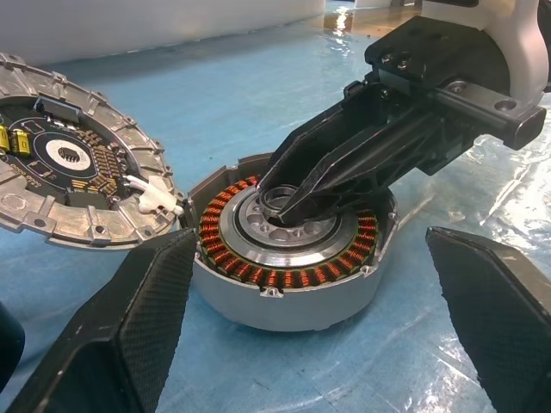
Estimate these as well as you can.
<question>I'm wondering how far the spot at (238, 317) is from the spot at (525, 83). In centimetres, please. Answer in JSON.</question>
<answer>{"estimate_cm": 15.6}</answer>
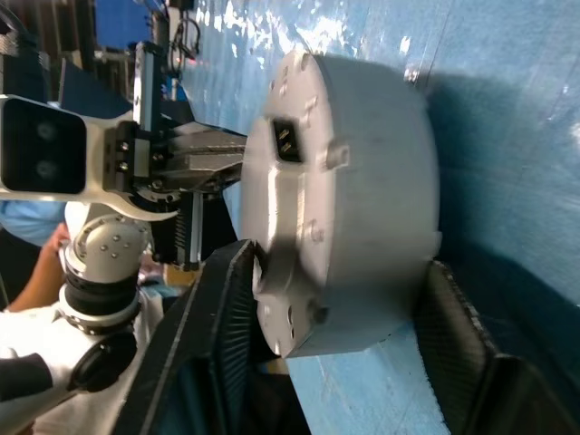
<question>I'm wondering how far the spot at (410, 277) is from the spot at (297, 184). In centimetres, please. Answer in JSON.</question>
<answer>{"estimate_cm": 3.5}</answer>
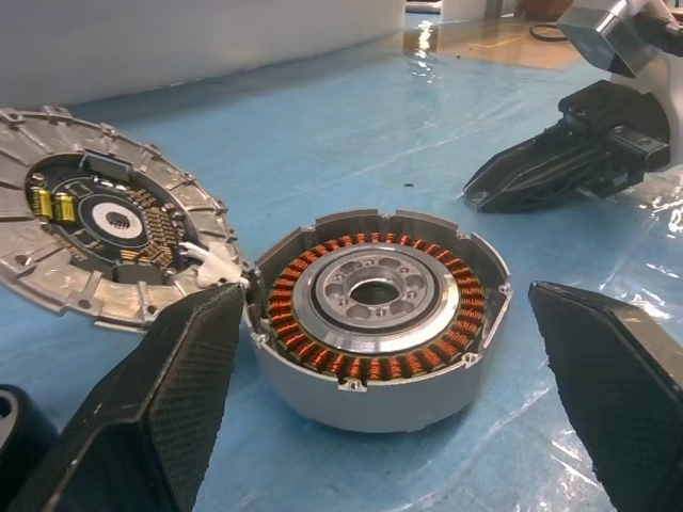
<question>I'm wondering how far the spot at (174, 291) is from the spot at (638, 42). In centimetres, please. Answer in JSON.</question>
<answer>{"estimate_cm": 23.9}</answer>
